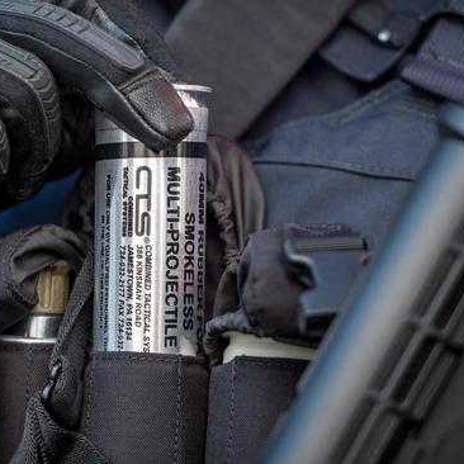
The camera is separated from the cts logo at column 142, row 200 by 57 centimeters.
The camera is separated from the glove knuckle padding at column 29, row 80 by 55 centimeters.
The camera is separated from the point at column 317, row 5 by 66 centimeters.
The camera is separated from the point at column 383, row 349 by 46 centimeters.
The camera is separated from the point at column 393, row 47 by 65 centimeters.
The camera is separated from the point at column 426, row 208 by 46 centimeters.
